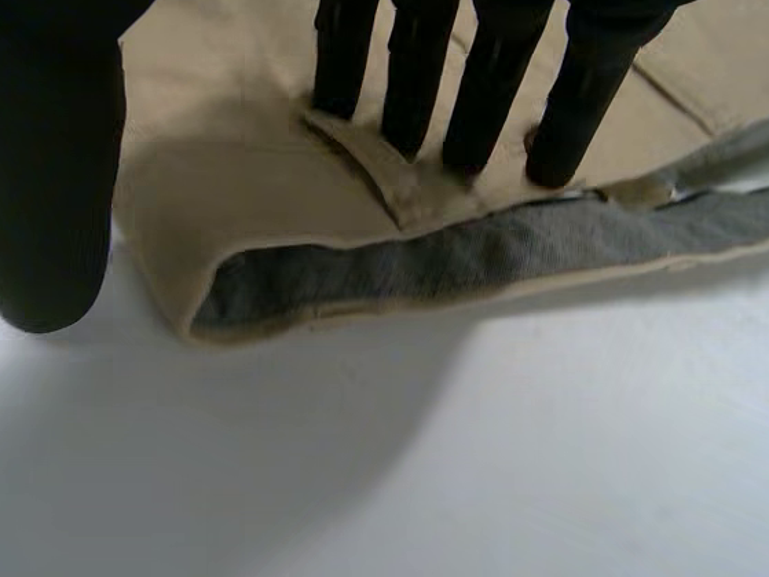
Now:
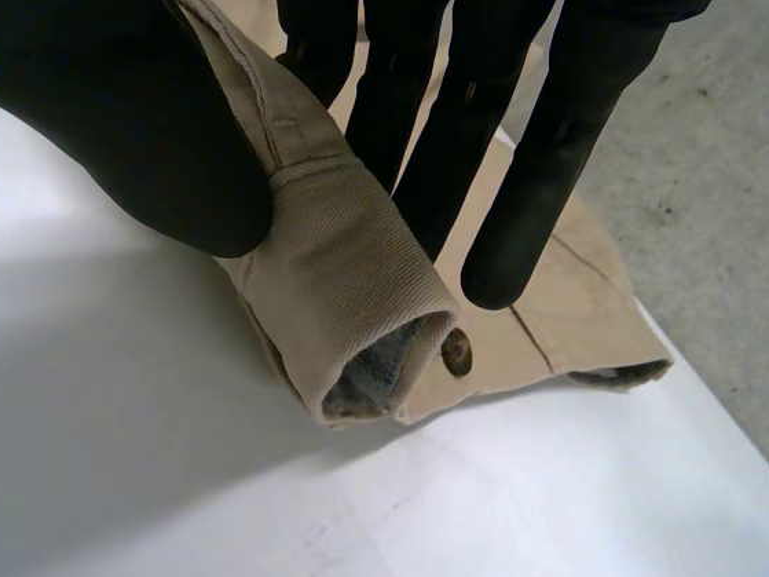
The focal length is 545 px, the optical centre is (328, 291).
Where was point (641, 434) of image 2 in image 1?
out of view
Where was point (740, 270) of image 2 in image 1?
out of view
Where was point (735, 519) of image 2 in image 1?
out of view
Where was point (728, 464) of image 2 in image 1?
out of view
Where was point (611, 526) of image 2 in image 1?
out of view
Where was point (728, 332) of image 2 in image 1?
out of view
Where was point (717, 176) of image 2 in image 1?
out of view
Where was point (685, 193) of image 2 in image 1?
out of view
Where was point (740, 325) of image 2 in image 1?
out of view
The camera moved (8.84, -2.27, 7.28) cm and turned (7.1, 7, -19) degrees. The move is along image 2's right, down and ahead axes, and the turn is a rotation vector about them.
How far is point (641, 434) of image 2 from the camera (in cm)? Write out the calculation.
Match in image 1: out of view, so can't triangulate
Depth by eye ≈ 34.8 cm
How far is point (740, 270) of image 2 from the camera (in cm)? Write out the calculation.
Match in image 1: out of view, so can't triangulate
Depth by eye ≈ 53.4 cm
